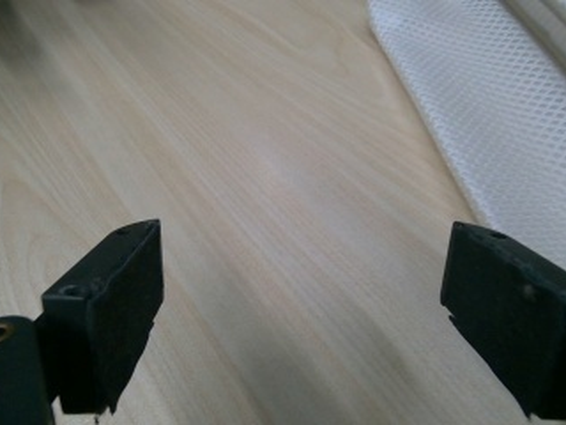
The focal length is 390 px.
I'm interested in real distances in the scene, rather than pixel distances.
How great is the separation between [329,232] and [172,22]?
17.1cm

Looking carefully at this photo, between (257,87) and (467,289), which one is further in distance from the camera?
(257,87)

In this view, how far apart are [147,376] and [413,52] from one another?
184 mm

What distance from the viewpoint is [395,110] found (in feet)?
0.599

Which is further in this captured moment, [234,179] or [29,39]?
[29,39]

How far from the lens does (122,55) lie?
0.706 ft

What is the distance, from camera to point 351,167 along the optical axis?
0.544 ft

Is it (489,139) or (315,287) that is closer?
(315,287)

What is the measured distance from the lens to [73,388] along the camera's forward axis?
0.205ft

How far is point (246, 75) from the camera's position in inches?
7.90

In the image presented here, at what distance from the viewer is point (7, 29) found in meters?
0.237

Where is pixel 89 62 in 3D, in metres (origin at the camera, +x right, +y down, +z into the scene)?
(-0.111, -0.085, 0.213)

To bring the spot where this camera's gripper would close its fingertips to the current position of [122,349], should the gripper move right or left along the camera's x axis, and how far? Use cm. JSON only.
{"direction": "left", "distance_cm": 3.3}

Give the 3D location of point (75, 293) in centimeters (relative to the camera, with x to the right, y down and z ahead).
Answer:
(-3.5, 1.3, 6.2)

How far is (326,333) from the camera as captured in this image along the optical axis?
0.422 feet

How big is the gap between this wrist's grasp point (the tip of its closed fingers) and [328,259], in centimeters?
3.5

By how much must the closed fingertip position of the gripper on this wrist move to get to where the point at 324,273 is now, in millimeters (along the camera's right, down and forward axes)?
(11, 16, 27)

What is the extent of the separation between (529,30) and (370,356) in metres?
0.171

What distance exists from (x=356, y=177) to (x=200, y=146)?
0.235 ft

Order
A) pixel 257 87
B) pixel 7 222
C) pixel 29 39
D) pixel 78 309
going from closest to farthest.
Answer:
pixel 78 309
pixel 7 222
pixel 257 87
pixel 29 39

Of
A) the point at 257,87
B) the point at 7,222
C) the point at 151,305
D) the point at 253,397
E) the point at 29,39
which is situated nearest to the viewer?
the point at 151,305

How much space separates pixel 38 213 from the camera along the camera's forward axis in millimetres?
159

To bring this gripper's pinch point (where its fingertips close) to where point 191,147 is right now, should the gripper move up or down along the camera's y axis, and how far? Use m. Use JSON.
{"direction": "up", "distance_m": 0.036}

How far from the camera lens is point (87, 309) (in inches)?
2.34

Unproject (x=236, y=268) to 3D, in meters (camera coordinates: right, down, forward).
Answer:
(-0.018, 0.021, 0.142)

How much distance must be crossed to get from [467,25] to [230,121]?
0.129 metres

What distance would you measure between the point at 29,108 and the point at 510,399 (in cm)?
24.2
